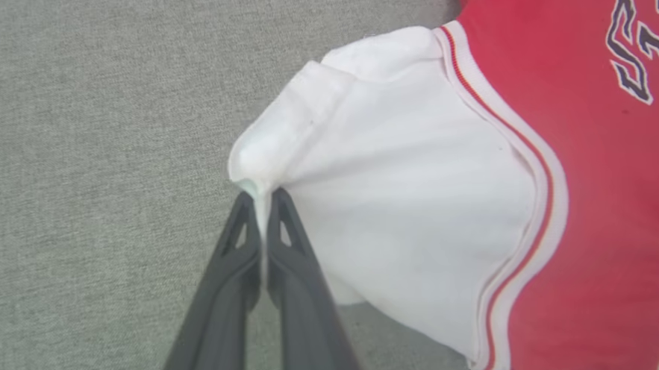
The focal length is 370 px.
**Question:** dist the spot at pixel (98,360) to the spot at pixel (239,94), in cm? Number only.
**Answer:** 13.3

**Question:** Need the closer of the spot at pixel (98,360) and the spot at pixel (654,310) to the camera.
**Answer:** spot at pixel (98,360)

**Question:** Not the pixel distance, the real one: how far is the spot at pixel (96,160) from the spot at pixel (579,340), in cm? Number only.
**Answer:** 22.2

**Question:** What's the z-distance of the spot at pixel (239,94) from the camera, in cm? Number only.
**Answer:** 17.8

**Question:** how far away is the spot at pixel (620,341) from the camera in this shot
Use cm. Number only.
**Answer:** 16.2

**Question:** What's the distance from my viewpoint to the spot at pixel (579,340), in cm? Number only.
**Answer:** 15.9

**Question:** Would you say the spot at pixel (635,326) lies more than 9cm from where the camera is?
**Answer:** Yes

